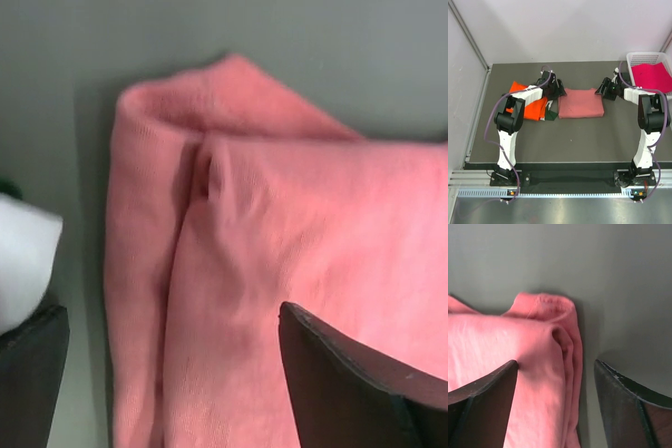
### Relative to my fingertips, how far to the side is the cloth at column 308, row 268, in centimetres? Number only. Count right as positive.
4.7

### How far back from the lens is the cloth at column 308, row 268, in centimetres? Number only.
15.0

